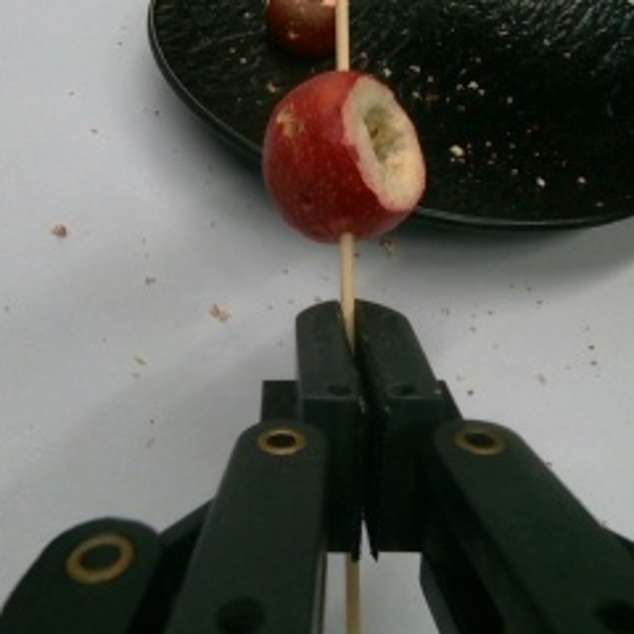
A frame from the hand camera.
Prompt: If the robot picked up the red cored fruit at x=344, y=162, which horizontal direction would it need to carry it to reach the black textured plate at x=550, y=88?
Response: right

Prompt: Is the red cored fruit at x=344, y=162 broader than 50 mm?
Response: no

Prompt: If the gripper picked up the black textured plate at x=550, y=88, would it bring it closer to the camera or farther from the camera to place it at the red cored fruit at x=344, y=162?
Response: closer

